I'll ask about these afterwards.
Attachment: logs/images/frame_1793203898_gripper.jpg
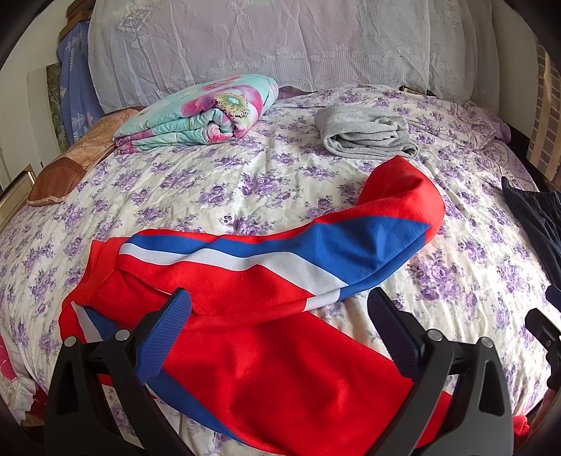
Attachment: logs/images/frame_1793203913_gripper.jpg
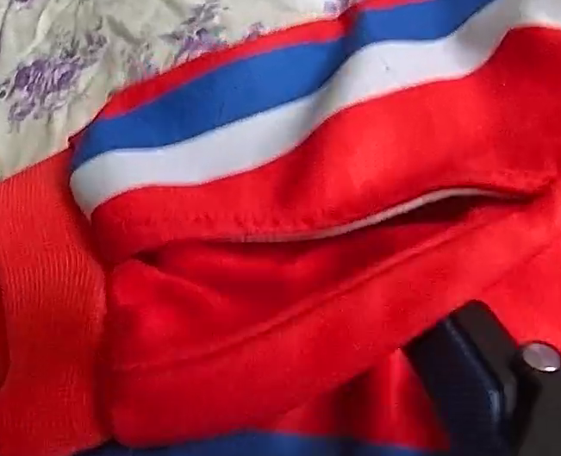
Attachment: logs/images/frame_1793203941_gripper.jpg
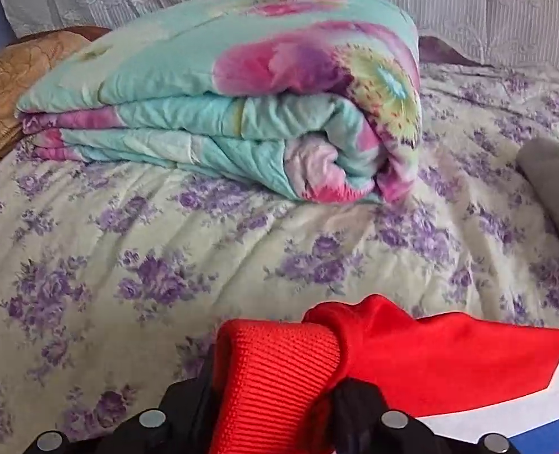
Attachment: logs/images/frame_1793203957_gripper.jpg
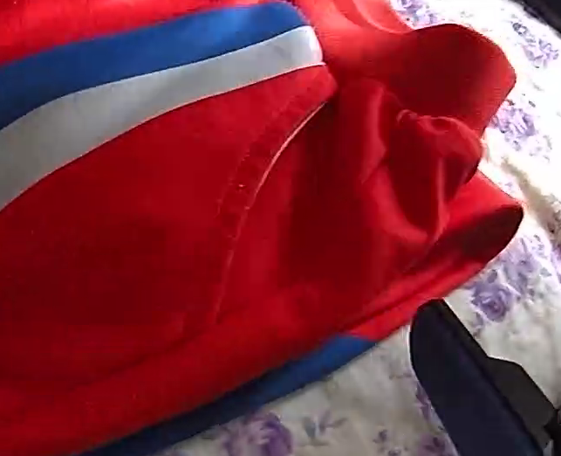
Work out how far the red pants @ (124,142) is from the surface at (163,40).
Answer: Around 3.9 cm.
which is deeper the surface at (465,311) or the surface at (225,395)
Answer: The surface at (465,311).
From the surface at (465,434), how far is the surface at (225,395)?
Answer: Around 6.3 cm.
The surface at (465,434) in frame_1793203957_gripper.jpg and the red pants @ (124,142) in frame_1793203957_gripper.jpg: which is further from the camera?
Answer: The red pants @ (124,142) in frame_1793203957_gripper.jpg.
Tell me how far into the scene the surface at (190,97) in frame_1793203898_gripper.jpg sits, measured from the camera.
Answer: Around 47.7 cm.
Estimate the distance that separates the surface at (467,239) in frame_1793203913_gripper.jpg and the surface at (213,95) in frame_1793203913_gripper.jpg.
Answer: Around 8.1 cm.
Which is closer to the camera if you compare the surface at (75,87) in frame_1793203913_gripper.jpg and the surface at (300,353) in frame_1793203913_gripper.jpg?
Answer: The surface at (300,353) in frame_1793203913_gripper.jpg.
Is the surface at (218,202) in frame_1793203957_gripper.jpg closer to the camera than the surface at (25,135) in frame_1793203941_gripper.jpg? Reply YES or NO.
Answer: YES.
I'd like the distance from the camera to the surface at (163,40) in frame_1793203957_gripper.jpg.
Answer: Around 14.8 cm.
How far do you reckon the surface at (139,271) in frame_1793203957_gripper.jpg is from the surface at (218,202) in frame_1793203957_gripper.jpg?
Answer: Around 2.6 cm.
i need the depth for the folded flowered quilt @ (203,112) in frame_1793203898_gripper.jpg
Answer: Around 43.1 cm.
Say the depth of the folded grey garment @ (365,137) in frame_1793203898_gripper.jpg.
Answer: Around 38.1 cm.
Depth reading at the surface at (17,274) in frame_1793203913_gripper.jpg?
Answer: Around 12.6 cm.
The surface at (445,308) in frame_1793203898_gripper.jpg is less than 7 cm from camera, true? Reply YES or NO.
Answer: NO.
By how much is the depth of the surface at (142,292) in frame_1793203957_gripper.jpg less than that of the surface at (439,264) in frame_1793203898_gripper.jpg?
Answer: 7.9 cm.
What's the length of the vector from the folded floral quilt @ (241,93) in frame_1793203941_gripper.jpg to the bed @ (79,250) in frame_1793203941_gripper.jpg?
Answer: Around 17.0 cm.
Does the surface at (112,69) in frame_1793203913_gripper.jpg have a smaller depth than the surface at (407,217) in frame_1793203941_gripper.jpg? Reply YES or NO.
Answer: YES.
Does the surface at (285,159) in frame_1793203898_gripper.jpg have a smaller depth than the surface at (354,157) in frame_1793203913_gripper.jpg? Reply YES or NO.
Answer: NO.
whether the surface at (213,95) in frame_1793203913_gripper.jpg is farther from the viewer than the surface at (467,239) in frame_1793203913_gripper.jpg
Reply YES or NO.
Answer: YES.
